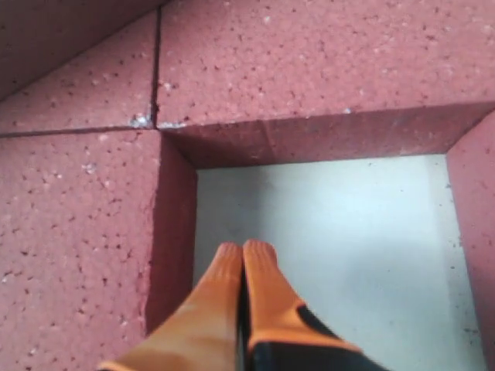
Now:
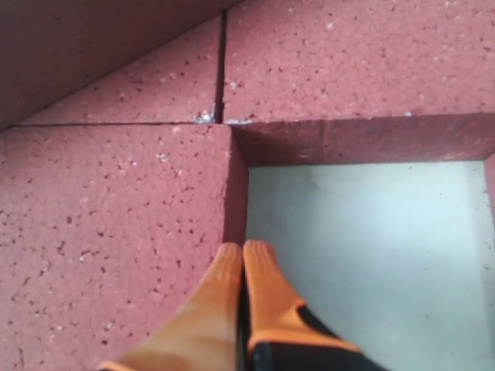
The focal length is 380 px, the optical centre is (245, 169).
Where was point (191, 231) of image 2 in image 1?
[118, 246]
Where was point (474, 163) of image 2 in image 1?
[436, 157]
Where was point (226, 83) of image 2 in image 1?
[160, 85]
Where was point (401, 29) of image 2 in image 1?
[340, 20]
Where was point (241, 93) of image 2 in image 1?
[176, 95]
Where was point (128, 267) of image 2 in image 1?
[53, 287]
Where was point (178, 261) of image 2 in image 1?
[104, 279]
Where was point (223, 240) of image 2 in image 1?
[152, 254]
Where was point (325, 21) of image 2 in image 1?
[262, 14]
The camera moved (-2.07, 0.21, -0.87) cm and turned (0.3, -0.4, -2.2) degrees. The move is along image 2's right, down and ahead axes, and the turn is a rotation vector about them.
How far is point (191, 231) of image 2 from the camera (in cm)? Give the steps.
In image 1: (118, 246)
Lens distortion: small
Without the rotation = (118, 246) rotated by (-0.3, 0.4, 2.2) degrees = (118, 243)
Parallax in x = 118 − 191 = -73 px
Pixels from centre = 118 − 245 = -127 px
Depth = (focal length × move right − pixels from centre × move ahead) ÷ parallax = (380 × (-2.07) − (-127) × (-0.87)) ÷ (-73) = (-786.6 − 110.49) ÷ (-73) = -897.09 ÷ (-73) = 12.3 cm
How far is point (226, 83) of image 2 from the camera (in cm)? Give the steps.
In image 1: (160, 85)
Lens distortion: small
Without the rotation = (160, 85) rotated by (-0.3, 0.4, 2.2) degrees = (166, 84)
Parallax in x = 166 − 226 = -60 px
Pixels from centre = 166 − 245 = -79 px
Depth = (focal length × move right − pixels from centre × move ahead) ÷ parallax = (380 × (-2.07) − (-79) × (-0.87)) ÷ (-60) = (-786.6 − 68.73) ÷ (-60) = -855.33 ÷ (-60) = 14.3 cm
